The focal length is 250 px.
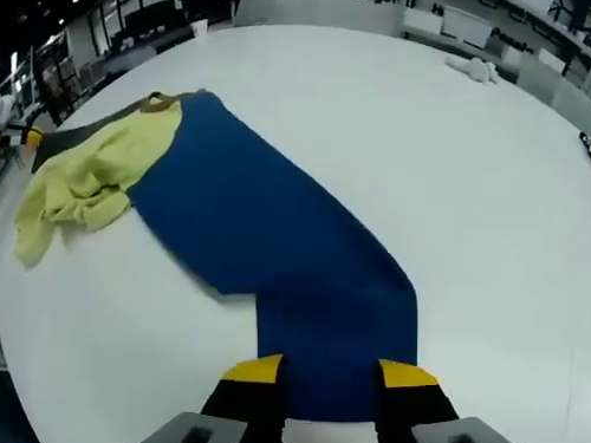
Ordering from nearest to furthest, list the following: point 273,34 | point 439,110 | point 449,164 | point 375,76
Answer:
1. point 449,164
2. point 439,110
3. point 375,76
4. point 273,34

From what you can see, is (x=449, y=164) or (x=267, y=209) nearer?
(x=267, y=209)

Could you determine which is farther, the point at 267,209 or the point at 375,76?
the point at 375,76

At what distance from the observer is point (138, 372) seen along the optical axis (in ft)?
0.39

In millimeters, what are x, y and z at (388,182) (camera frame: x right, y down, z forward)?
(79, -35, 203)

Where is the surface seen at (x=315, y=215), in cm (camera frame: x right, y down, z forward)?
(1.4, -0.4, 17.8)

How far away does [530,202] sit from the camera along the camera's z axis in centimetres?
18.7

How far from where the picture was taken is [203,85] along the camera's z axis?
373mm

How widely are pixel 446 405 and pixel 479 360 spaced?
89 millimetres

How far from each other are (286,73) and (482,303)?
41.4 cm

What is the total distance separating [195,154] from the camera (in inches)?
9.30

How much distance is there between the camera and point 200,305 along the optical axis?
0.15 meters

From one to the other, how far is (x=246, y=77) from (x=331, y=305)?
0.39 m

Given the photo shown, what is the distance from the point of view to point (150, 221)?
189mm

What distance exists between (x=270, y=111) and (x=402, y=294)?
0.824 ft

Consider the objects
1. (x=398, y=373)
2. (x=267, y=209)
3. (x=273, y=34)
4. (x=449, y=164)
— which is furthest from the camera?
(x=273, y=34)

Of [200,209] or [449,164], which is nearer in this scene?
[200,209]

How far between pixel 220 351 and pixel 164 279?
6.9cm

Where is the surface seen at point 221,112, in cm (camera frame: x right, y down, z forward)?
(-9.4, -13.6, 28.3)

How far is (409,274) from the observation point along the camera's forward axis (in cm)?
15.1

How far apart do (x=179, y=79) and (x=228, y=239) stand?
0.45 m

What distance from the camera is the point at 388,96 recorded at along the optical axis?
31.0cm

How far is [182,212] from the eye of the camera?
7.54 inches
